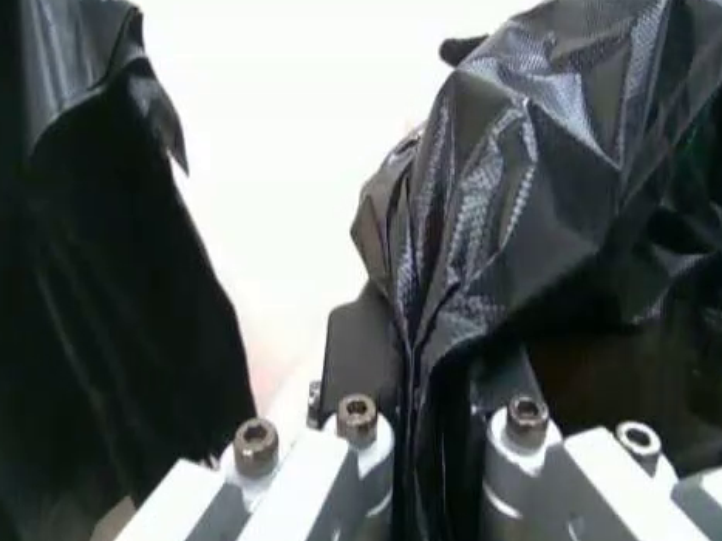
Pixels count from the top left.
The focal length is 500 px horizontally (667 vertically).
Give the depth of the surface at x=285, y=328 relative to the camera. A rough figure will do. Approx. 23 inches.
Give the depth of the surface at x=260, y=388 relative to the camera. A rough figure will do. Approx. 22 inches.
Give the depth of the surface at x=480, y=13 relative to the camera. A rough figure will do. Approx. 41 inches.
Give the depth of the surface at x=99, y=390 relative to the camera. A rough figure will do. Approx. 12 inches.
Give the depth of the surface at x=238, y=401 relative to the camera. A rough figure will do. Approx. 17 inches.
